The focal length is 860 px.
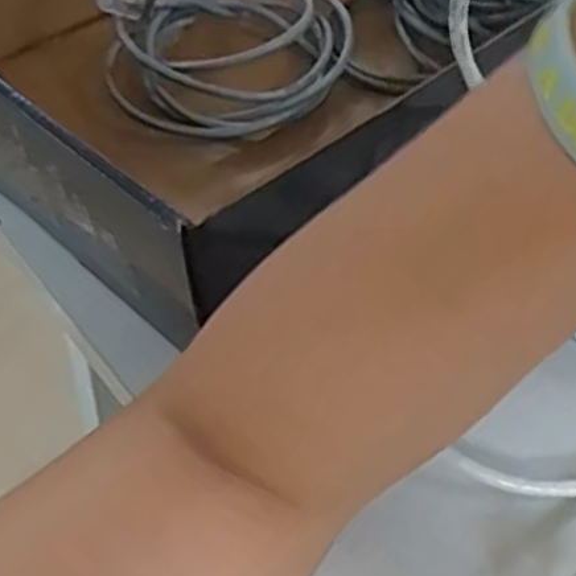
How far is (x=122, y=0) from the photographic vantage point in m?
0.416

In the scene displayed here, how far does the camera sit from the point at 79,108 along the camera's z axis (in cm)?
44.6

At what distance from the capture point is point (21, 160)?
0.343m

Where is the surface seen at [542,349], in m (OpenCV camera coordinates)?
(0.063, 0.015, 0.206)

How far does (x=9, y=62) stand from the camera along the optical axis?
0.464m

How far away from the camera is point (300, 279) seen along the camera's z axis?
0.737 ft

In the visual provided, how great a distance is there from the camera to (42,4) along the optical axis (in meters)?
0.494

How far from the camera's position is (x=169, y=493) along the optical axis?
0.232 meters

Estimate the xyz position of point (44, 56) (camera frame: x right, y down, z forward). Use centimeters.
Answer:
(-12.1, -11.9, 46.9)

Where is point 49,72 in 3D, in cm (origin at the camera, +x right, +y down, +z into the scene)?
(-11.7, -10.9, 46.1)

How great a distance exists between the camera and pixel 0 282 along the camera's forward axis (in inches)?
55.46

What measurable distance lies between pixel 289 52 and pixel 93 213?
17.3 cm

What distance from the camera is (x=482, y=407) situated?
22.7 cm
